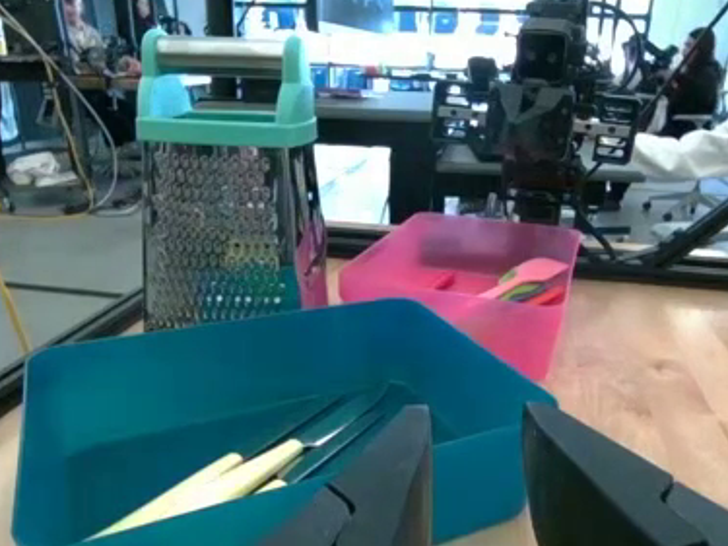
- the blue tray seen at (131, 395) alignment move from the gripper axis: Left: 18.7 cm, down: 12.6 cm.
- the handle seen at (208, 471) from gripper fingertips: 27.8 cm.
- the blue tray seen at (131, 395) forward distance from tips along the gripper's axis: 25.6 cm.
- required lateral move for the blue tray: Left.
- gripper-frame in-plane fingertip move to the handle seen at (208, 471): Left: 12.3 cm, down: 14.5 cm.
